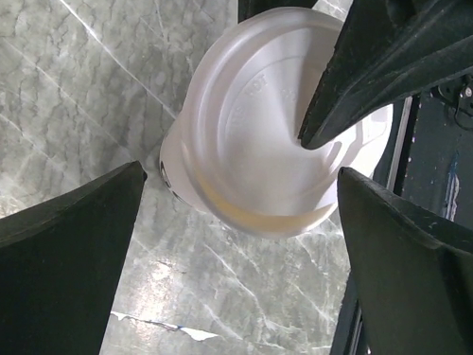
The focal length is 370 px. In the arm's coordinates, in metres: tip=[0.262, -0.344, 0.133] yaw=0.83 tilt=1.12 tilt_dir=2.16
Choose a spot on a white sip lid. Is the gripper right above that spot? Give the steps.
White sip lid: at (251, 172)
Spot straight below the gripper: (238, 174)
Offset right in the image ≈ 0.002 m
Offset up in the image ≈ 0.001 m
Image right, in the arm's axes = (cos(yaw), sin(yaw)) = (cos(0.83), sin(0.83)) = (0.675, 0.738)
Image up, in the arm's axes = (-sin(yaw), cos(yaw)) = (-0.738, 0.675)
Move = offset right * image right + offset up * image up = 0.002 * (0.675, 0.738) + 0.001 * (-0.738, 0.675) = (0.001, 0.002) m
Goal = tip + move = (0.262, -0.344) + (0.001, 0.002) = (0.263, -0.342) m
Distance to move = sqrt(0.001^2 + 0.002^2) = 0.002 m
Lined up (within 0.02 m)? 0.002 < 0.02, so yes
